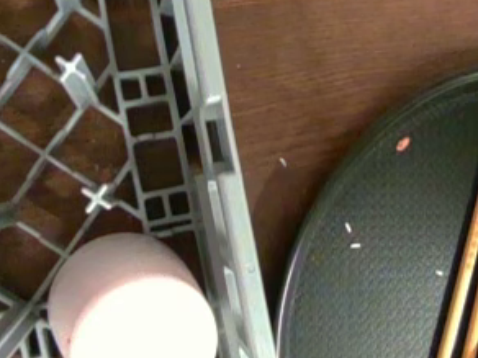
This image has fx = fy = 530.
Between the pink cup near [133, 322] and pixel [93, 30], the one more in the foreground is the pink cup near [133, 322].
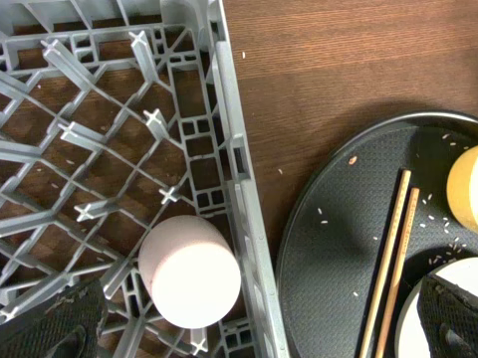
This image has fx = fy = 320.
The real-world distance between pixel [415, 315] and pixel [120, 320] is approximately 29 cm.
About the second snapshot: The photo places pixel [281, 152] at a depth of 33 cm.
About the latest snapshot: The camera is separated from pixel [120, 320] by 29 cm.
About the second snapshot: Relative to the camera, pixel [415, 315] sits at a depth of 32 cm.
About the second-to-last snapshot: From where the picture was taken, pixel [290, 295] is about 31 cm away.
